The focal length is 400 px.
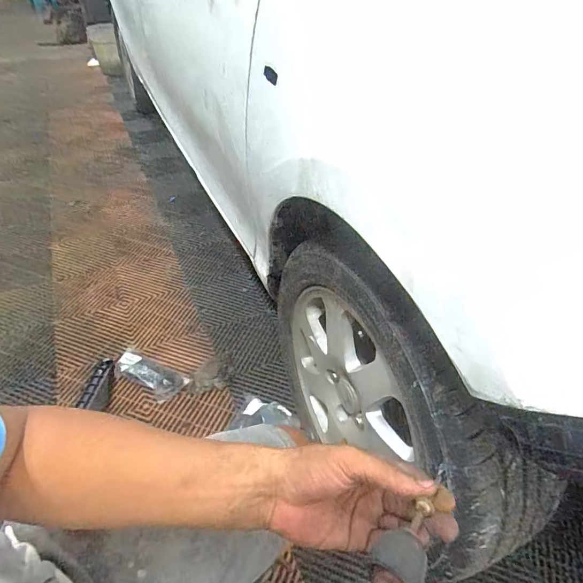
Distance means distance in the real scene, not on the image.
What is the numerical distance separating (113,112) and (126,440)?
2.330 m

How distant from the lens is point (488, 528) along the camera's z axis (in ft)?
1.529

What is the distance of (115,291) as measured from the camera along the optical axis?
4.222ft

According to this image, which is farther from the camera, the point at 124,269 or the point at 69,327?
the point at 124,269

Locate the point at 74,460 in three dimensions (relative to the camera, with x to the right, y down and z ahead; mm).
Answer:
(-175, 136, 326)

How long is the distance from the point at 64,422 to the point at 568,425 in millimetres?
407

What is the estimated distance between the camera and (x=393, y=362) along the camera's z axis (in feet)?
1.649

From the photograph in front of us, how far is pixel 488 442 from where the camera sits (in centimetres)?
44.4

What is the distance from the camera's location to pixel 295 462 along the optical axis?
32.5 cm

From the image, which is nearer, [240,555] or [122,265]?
[240,555]

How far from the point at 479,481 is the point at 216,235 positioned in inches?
47.47

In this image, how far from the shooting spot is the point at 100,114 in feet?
7.373

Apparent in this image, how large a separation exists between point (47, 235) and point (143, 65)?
0.825m

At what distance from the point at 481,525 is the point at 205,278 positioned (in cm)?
105.6

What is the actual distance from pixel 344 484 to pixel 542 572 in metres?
0.702

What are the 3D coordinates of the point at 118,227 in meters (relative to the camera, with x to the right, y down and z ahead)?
(-0.657, -0.243, 1.534)

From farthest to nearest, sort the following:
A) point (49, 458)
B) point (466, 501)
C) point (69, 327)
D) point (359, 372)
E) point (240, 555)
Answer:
point (69, 327), point (359, 372), point (240, 555), point (466, 501), point (49, 458)

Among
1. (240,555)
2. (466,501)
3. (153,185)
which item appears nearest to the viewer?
(466,501)

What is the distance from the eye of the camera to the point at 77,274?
1.335m

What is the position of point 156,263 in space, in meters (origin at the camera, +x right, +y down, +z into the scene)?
(-0.468, -0.096, 1.404)

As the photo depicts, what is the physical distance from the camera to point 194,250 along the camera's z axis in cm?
145.0

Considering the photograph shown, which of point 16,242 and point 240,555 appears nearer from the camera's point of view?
point 240,555

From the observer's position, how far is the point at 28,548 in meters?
0.420
